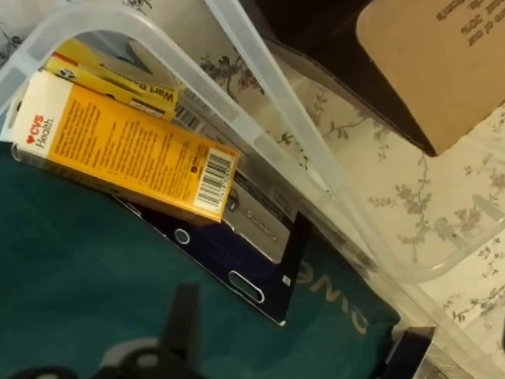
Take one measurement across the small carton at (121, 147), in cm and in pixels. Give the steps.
Physical size ≈ 5.3 cm
Opposite edges: (105, 191), (136, 109)
Size in pixels = √((136 − 105)² + (191 − 109)²) = 88 px
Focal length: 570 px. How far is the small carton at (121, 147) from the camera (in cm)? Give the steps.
Distance = focal length × physical size ÷ size in pixels = 570 × 5.3 ÷ 88 = 34.3 cm
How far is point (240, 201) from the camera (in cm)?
42.6
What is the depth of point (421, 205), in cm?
66.5
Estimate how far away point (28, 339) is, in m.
0.302
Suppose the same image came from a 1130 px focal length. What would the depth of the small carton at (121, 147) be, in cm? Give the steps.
Distance = focal length × physical size ÷ size in pixels = 1130 × 5.3 ÷ 88 = 68.1 cm
